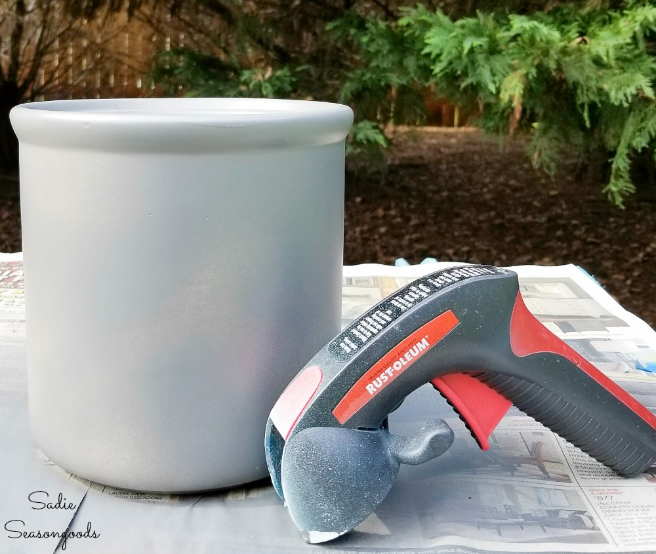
The rim of canister at (180, 124) appears at a camera distance of 504 mm.
Measured from the camera, the gray ceramic canister at (175, 278) is 523 mm away.
The distance between the lens and the point at (508, 339) is 541 mm.
Along the camera's viewing axis, the red trigger at (473, 404) is 556 mm out.
From the lens, the red accent stripe on tool at (394, 364) is about 520 mm away.
The distance of the rim of canister at (180, 124) from the gray ceramic canister at (175, 278) is about 72 mm.
Relative to the camera, the point at (82, 404) sits at a depth of 546 mm.
Along the camera's viewing axis, the point at (413, 472) is 596 mm out.
